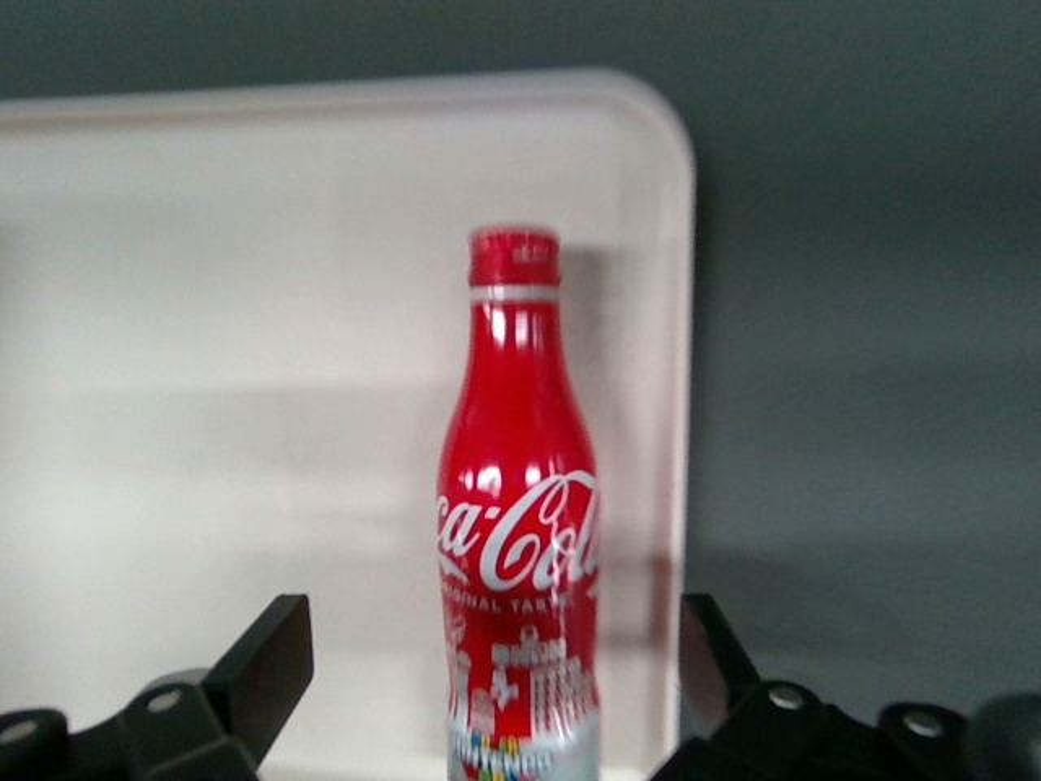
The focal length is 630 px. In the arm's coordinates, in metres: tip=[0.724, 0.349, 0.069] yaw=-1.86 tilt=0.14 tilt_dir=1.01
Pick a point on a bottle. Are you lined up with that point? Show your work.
Bottle: at (518, 495)
Where the gripper would land: (508, 564)
Offset right in the image ≈ 0.003 m
Offset up in the image ≈ 0.020 m
Image right, in the arm's axes = (cos(yaw), sin(yaw)) = (cos(-1.86), sin(-1.86)) = (-0.285, -0.958)
Image up, in the arm's axes = (-sin(yaw), cos(yaw)) = (0.958, -0.285)
Move = offset right × image right + offset up × image up = 0.003 × (-0.285, -0.958) + 0.020 × (0.958, -0.285) = (0.018, -0.009) m
Goal = tip + move = (0.724, 0.349) + (0.018, -0.009) = (0.742, 0.340) m
Length of the move = √(0.018² + (-0.009)²) = 0.02012 m
Lined up (within 0.02 m)? 0.02012 ≥ 0.02, so no
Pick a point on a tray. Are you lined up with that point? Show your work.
Tray: at (215, 443)
Where the gripper would land: (508, 564)
Offset right in the image ≈ -0.133 m
Offset up in the image ≈ 0.024 m
Image right, in the arm's axes = (cos(yaw), sin(yaw)) = (cos(-1.86), sin(-1.86)) = (-0.285, -0.958)
Image up, in the arm's axes = (-sin(yaw), cos(yaw)) = (0.958, -0.285)
Move = offset right × image right + offset up × image up = -0.133 × (-0.285, -0.958) + 0.024 × (0.958, -0.285) = (0.061, 0.121) m
Goal = tip + move = (0.724, 0.349) + (0.061, 0.121) = (0.785, 0.470) m
Length of the move = √(0.061² + 0.121²) = 0.136 m
Lined up (within 0.02 m)? 0.136 ≥ 0.02, so no
